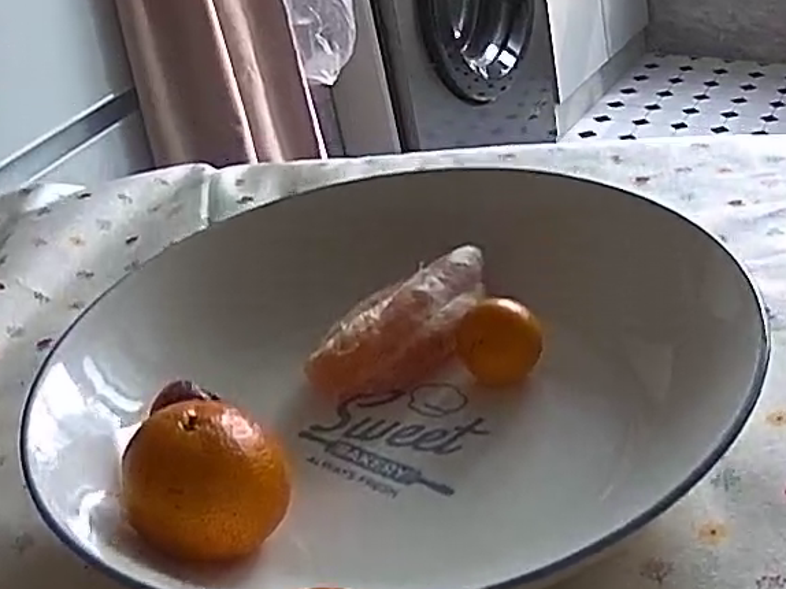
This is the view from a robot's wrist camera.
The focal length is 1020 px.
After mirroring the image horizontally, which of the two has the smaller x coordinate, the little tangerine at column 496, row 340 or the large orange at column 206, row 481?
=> The little tangerine.
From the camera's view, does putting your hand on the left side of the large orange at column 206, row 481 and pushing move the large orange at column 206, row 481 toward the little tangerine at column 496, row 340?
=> Yes.
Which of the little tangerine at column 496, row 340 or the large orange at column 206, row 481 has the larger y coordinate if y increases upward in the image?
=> The little tangerine.
